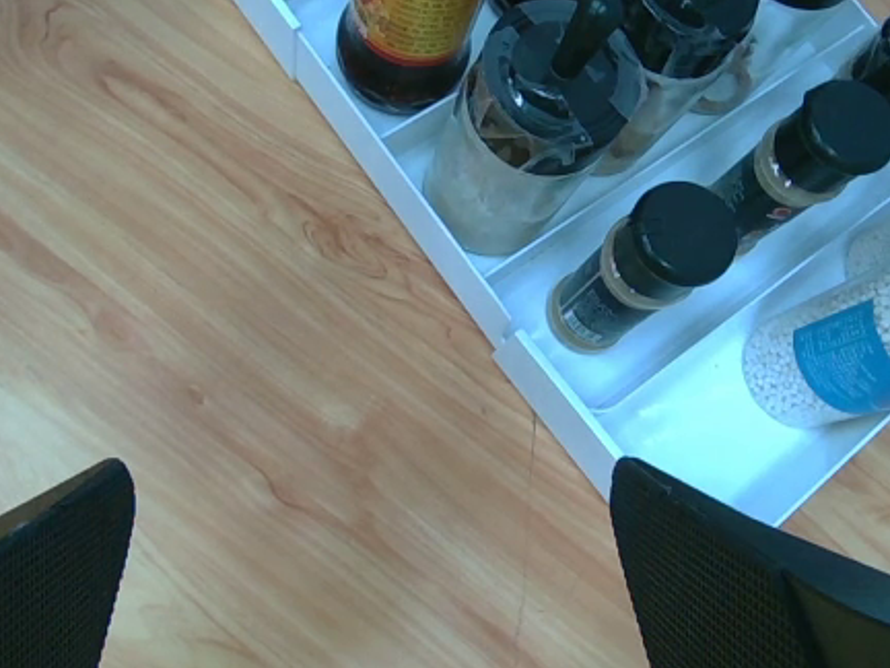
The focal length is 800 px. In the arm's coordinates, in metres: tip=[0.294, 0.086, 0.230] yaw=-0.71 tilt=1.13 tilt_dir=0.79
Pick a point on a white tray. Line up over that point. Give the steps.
White tray: at (664, 398)
Spot straight below the gripper: (304, 545)
Gap right in the picture: about 0.173 m
Gap up in the picture: about 0.070 m
Picture right, in the arm's axes = (cos(yaw), sin(yaw)) = (cos(-0.71), sin(-0.71)) = (0.758, -0.652)
Picture up, in the arm's axes = (-sin(yaw), cos(yaw)) = (0.652, 0.758)
Move = gap right * picture right + gap up * picture up = 0.173 * (0.758, -0.652) + 0.070 * (0.652, 0.758) = (0.177, -0.060) m
New position = tip + move = (0.294, 0.086) + (0.177, -0.060) = (0.471, 0.026) m
Distance to move = sqrt(0.177^2 + (-0.060)^2) = 0.187 m
Lined up before moving (within 0.02 m)? 0.187 >= 0.02, so no
